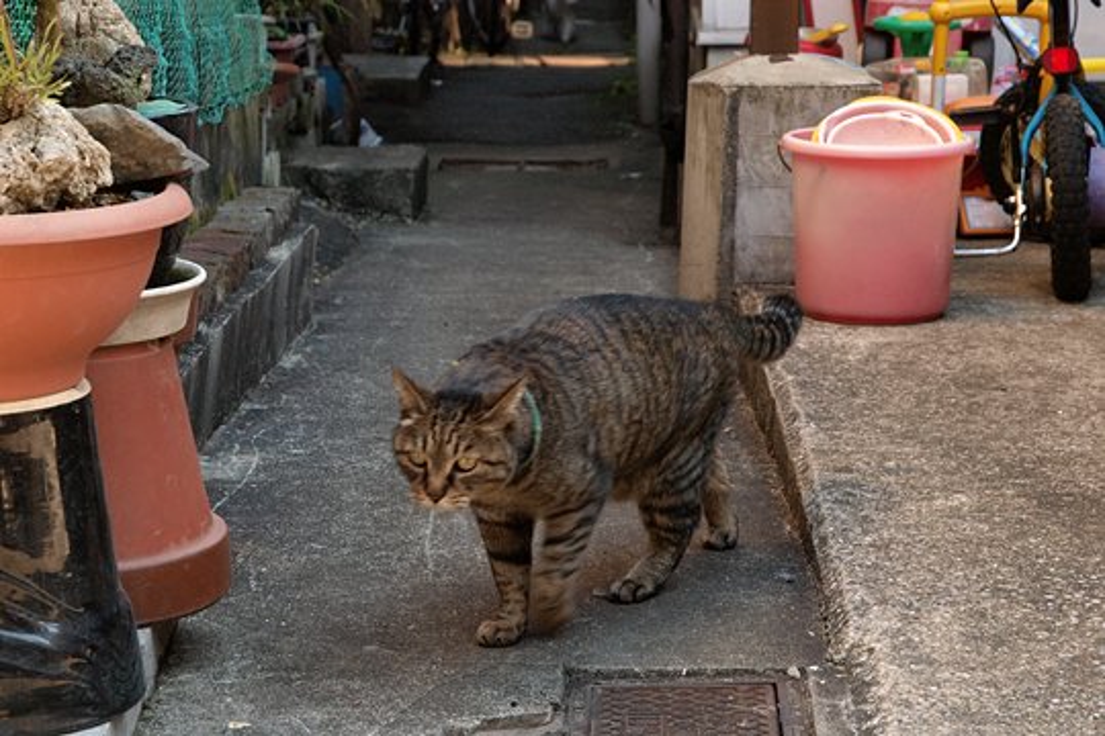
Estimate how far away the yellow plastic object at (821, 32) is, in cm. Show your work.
Edges: (799, 37), (848, 30)
True span ≈ 21.4 cm
Span in the image = √((848 - 799)² + (37 - 30)²) = 49 px
Focal length ≈ 1910 px
Distance = focal length × true span / span in the image = 1910 × 21.4 / 49 = 834.2 cm
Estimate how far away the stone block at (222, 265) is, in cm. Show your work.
Edges: (263, 248), (204, 315)
True span ≈ 28.3 cm
Span in the image = √((263 - 204)² + (315 - 248)²) = 89 px
Distance = focal length × true span / span in the image = 1910 × 28.3 / 89 = 607.3 cm
